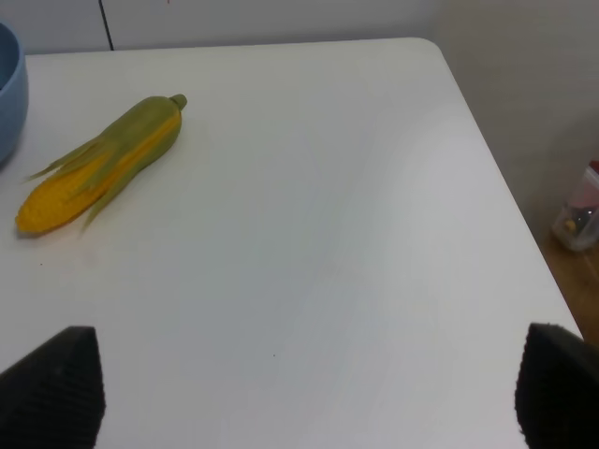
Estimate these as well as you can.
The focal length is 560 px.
Prompt: Which way should I jog the tool to line it up with the yellow corn cob, left or right?
Response: Left

Prompt: how far ahead of the gripper tips is the yellow corn cob along its axis
Response: 14.4 inches

